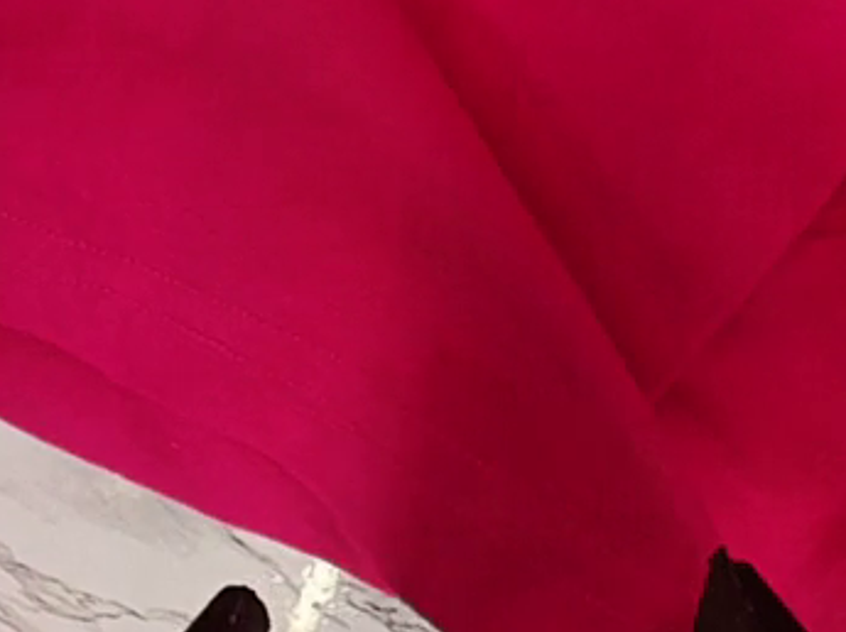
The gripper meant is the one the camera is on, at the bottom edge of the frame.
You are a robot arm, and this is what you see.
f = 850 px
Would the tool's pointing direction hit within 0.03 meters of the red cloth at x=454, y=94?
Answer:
No.
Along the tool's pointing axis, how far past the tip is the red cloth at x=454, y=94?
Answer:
The red cloth at x=454, y=94 is 5.7 centimeters ahead.
